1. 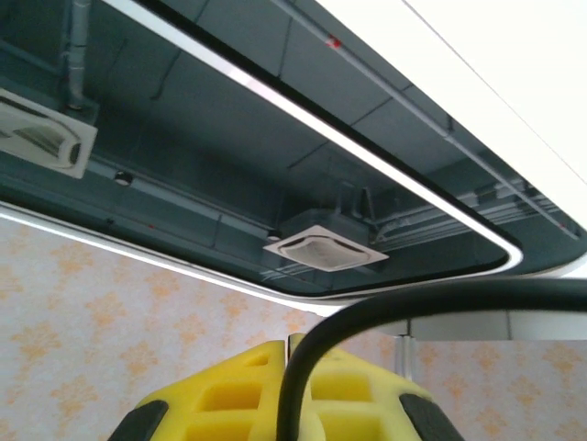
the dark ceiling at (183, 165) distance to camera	11.0 ft
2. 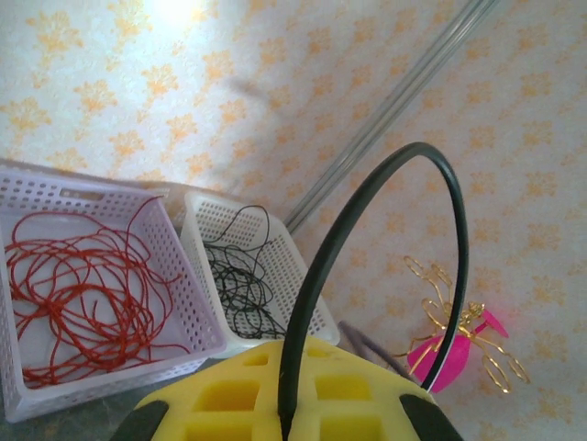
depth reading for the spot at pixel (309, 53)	2.1 ft
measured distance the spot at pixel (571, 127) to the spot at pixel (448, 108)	0.7 ft
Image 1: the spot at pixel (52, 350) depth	1.7 ft
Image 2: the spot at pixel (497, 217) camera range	2.2 ft
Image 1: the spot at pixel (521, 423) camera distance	2.2 ft
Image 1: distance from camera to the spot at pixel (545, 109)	5.0 ft
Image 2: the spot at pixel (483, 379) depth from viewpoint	2.2 ft
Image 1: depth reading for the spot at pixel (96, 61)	8.4 ft
